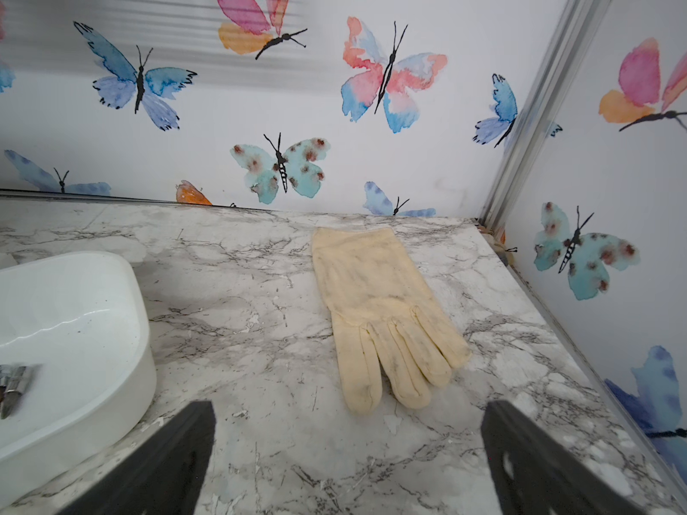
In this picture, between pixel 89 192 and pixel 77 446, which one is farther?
pixel 89 192

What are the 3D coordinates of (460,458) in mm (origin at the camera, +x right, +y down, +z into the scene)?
(92, 148, 230)

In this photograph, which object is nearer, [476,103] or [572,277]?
[572,277]

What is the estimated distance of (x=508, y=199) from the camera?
493mm

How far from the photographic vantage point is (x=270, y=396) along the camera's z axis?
0.815 feet

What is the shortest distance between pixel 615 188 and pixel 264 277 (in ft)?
1.399

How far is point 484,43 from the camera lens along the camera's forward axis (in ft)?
1.285

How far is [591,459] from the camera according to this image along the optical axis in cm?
23.8

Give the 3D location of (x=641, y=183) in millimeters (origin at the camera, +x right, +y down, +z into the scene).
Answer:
(321, -74, 314)

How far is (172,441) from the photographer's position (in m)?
0.077

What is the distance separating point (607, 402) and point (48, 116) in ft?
2.466

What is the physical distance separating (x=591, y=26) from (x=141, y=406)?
0.615m

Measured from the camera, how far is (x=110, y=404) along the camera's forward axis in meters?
0.182

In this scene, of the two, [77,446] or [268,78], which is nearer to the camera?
[77,446]

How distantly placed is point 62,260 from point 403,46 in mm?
446

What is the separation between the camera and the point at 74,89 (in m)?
0.386

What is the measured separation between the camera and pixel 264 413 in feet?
0.780
